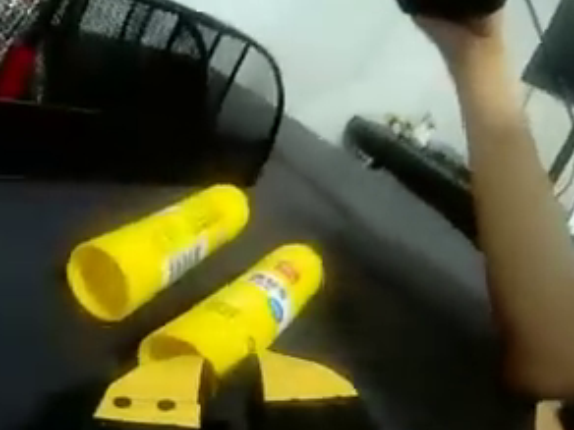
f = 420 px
1. depth of the glue stick seen at (236, 313)
Answer in centimetres.
13.9 centimeters
2. Is the point at (445, 48) in front of the point at (337, 69), as seen from the camera? Answer yes or no.
yes
3. Would you say the point at (321, 246) is behind the point at (460, 277), depth-wise, from the camera's view? Answer yes or no.
no
4. How far would I have to move to get from the point at (445, 48) to the glue stick seen at (236, 313) in a straight line, in centimetres?
26.5 centimeters
5. hey which is further back, the point at (301, 397) or the point at (250, 177)
the point at (250, 177)
6. What's the distance between the point at (12, 2) and the point at (250, 177), in centimetres?
21.0 centimeters
